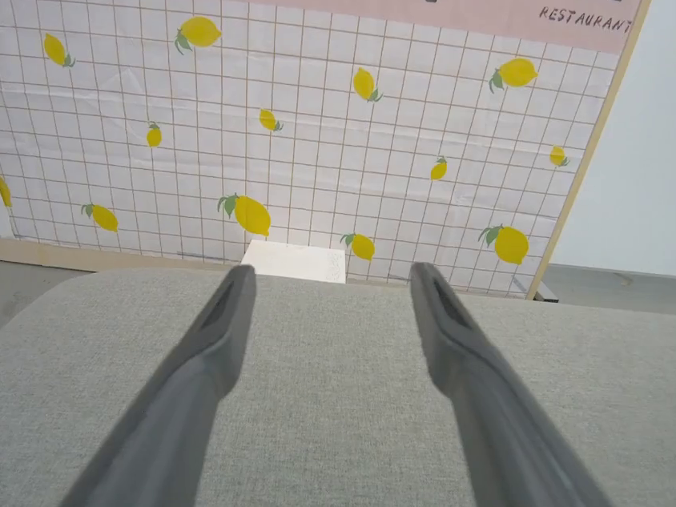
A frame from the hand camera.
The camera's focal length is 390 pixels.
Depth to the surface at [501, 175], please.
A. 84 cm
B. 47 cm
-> A
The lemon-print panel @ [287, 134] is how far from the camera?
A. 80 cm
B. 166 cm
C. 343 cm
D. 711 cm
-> A
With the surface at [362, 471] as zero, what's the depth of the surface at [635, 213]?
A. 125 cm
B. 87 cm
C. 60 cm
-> B
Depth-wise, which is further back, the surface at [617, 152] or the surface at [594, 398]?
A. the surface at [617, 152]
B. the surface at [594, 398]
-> A
